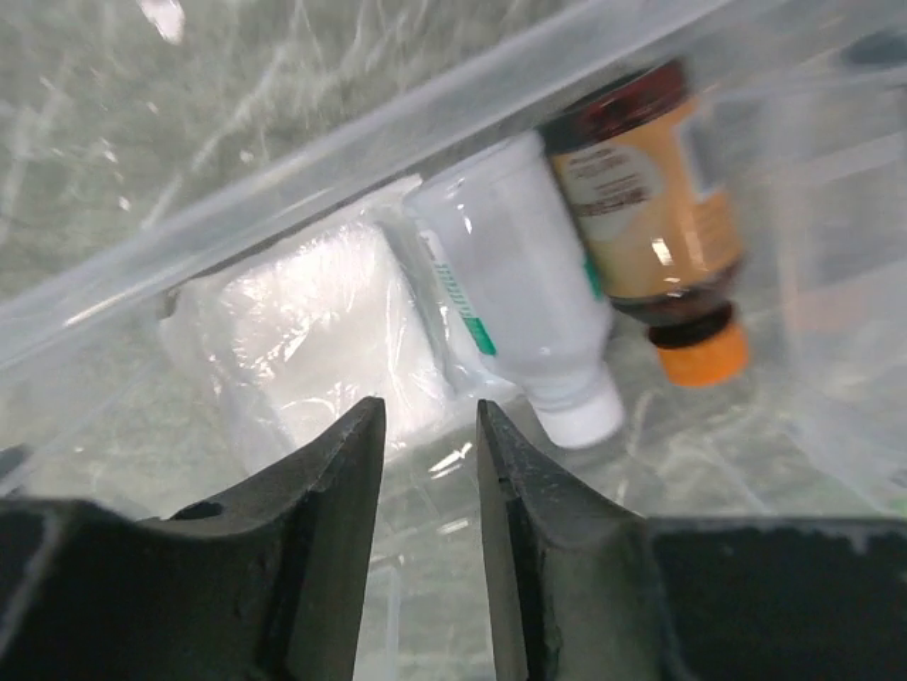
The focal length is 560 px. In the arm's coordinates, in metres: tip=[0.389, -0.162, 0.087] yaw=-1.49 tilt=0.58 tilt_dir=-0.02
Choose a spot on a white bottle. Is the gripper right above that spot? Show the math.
White bottle: pixel (515, 270)
Spot straight below the gripper: (448, 352)
Offset right in the picture ≈ 0.018 m
Offset up in the picture ≈ 0.035 m
Picture right, in the arm's axes = (cos(yaw), sin(yaw)) = (cos(-1.49), sin(-1.49)) = (0.081, -0.997)
Picture up, in the arm's axes = (-sin(yaw), cos(yaw)) = (0.997, 0.081)
Move = offset right × picture right + offset up × picture up = 0.018 × (0.081, -0.997) + 0.035 × (0.997, 0.081) = (0.036, -0.015) m
Target = tip + move = (0.389, -0.162) + (0.036, -0.015) = (0.425, -0.177) m
Length of the move = √(0.036² + (-0.015)²) = 0.039 m
Lined up (within 0.02 m)? 0.039 ≥ 0.02, so no
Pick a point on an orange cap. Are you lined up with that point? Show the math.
Orange cap: pixel (700, 365)
Spot straight below the gripper: (448, 352)
Offset right in the picture ≈ 0.080 m
Offset up in the picture ≈ 0.003 m
Picture right, in the arm's axes = (cos(yaw), sin(yaw)) = (cos(-1.49), sin(-1.49)) = (0.081, -0.997)
Picture up, in the arm's axes = (-sin(yaw), cos(yaw)) = (0.997, 0.081)
Move = offset right × picture right + offset up × picture up = 0.080 × (0.081, -0.997) + 0.003 × (0.997, 0.081) = (0.009, -0.080) m
Target = tip + move = (0.389, -0.162) + (0.009, -0.080) = (0.398, -0.242) m
Length of the move = √(0.009² + (-0.080)²) = 0.081 m
Lined up (within 0.02 m)? 0.081 ≥ 0.02, so no
